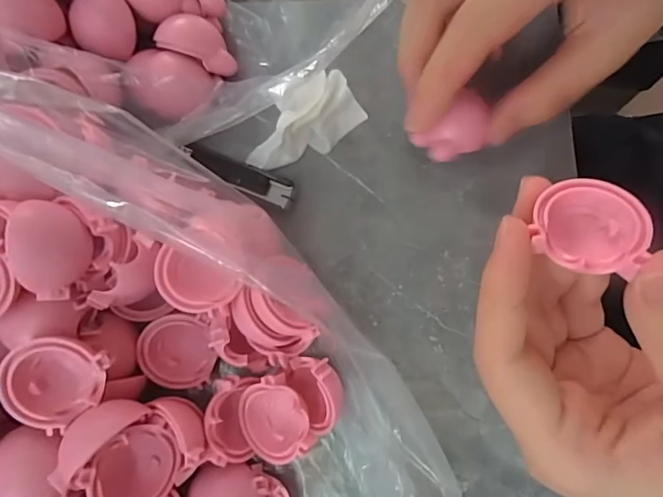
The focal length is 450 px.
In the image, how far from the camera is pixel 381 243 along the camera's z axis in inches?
7.79

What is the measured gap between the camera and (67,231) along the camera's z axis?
151mm

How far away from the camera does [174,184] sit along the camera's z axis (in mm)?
170

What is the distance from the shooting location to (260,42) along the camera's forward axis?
21.6 centimetres

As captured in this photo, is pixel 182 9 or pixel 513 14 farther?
pixel 182 9

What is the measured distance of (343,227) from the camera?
0.201m

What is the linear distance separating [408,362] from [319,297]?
48 millimetres

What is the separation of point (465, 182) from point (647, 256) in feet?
0.322

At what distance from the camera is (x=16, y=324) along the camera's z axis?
16.0 cm

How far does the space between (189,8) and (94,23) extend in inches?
1.50

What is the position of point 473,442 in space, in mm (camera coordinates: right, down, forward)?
(58, 79, 181)

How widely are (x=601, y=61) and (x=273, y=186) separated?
13.8 centimetres

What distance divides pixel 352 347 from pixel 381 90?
117mm

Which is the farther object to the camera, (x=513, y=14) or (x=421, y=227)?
(x=421, y=227)

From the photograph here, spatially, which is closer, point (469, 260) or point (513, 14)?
point (513, 14)

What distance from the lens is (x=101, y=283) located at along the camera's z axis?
16.9 centimetres

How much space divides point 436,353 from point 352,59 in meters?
0.139

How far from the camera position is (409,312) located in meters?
0.192

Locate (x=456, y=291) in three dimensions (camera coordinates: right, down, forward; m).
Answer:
(0.054, 0.019, 0.192)

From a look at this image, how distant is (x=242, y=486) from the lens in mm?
170

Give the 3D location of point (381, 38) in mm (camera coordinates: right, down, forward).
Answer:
(24, -100, 214)
